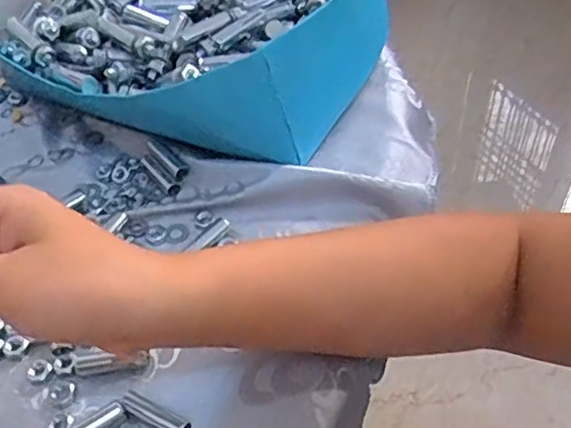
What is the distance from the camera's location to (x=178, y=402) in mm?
322

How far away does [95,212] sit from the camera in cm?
41.1

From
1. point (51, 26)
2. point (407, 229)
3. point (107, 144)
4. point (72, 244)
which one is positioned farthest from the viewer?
point (107, 144)

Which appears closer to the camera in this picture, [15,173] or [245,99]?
[245,99]

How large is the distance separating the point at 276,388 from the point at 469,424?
2.736 ft

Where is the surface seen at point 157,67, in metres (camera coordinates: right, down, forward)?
(-0.083, -0.095, 0.392)

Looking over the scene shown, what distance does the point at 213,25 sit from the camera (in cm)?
41.1

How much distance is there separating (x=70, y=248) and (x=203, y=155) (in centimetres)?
19.7

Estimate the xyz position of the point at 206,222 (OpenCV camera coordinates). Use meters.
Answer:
(-0.052, 0.005, 0.401)

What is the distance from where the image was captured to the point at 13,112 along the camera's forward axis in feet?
1.64

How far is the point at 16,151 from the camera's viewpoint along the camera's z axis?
46.4 centimetres

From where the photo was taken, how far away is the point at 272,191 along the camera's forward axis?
15.94 inches

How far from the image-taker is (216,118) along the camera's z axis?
391 millimetres

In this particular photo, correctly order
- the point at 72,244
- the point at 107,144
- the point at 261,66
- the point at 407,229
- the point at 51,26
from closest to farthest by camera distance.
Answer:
1. the point at 72,244
2. the point at 407,229
3. the point at 261,66
4. the point at 51,26
5. the point at 107,144

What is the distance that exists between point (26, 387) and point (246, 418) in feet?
0.41

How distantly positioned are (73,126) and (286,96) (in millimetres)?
194

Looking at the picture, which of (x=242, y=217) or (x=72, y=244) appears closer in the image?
(x=72, y=244)

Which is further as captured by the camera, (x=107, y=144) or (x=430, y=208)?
(x=107, y=144)

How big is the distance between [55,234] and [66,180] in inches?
8.31

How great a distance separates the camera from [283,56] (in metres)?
0.38

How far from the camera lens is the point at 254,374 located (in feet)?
1.09

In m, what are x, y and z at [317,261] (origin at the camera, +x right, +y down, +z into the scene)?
(0.015, 0.023, 0.294)

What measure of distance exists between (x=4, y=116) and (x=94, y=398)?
27.6 cm
